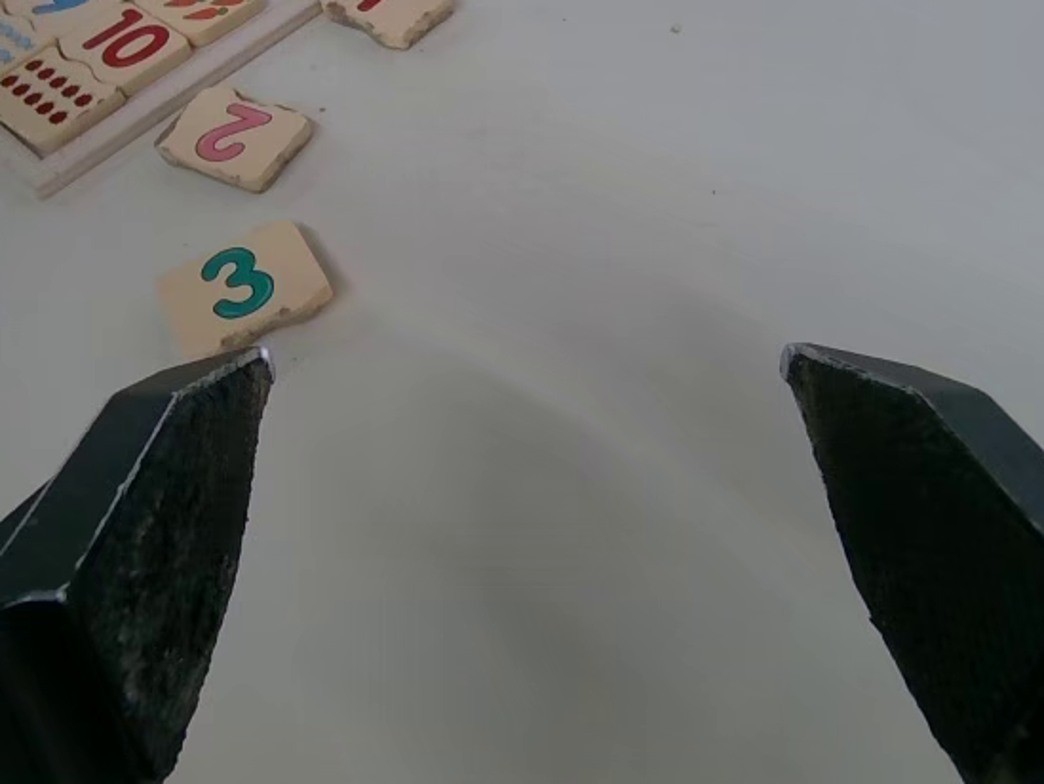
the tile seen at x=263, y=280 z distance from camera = 17.1cm
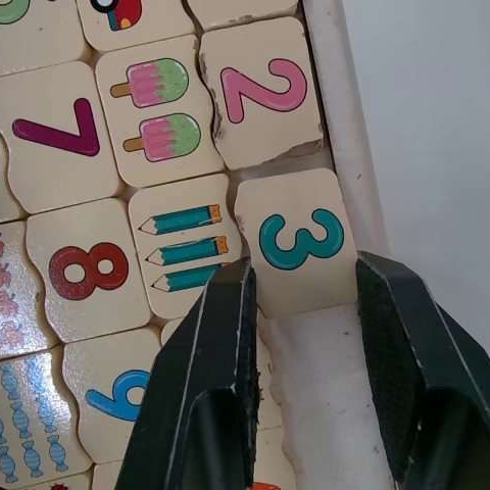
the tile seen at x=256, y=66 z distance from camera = 10.2cm
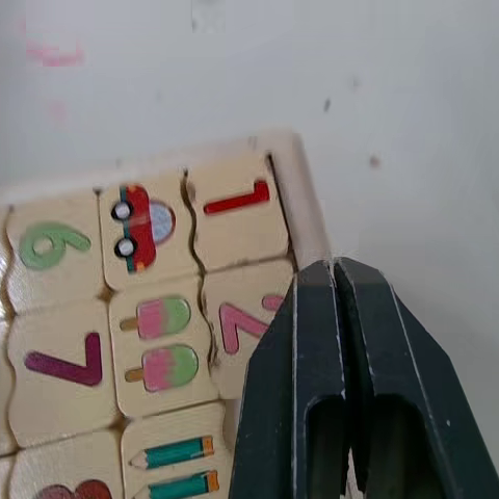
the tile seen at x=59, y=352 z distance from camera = 11.3cm
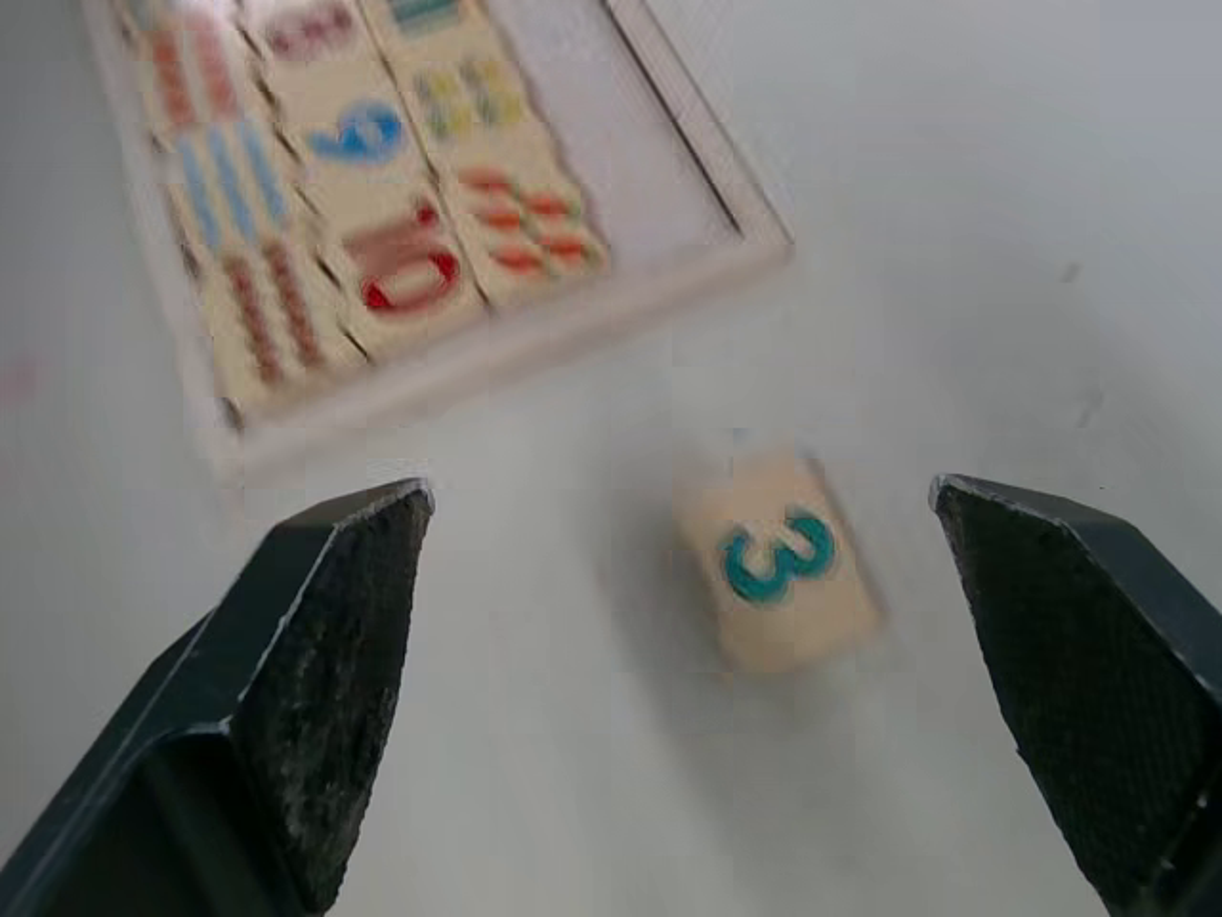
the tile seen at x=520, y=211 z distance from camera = 15.9cm
